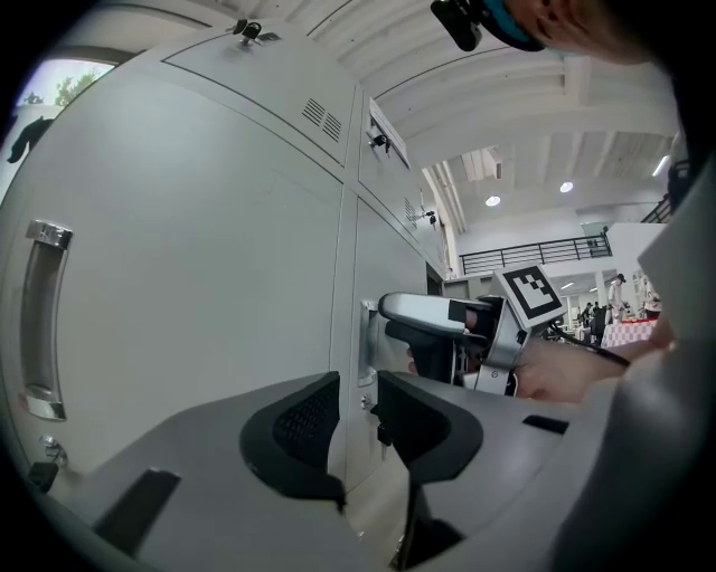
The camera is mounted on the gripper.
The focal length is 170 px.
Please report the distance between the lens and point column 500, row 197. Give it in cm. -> Estimated at 422.0 centimeters.
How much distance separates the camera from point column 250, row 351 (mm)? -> Its depth is about 101 millimeters.
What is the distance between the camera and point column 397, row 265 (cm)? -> It's roughly 29.4 centimeters from the lens.
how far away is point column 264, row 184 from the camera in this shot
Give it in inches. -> Its depth is about 4.7 inches.
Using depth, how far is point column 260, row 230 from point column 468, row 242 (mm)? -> That's roughly 7239 millimeters.
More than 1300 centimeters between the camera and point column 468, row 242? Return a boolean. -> False
